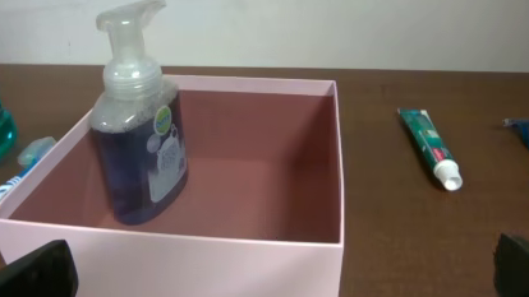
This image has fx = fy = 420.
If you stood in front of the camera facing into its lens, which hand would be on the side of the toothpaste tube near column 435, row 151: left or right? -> left
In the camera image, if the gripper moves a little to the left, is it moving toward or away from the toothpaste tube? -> away from
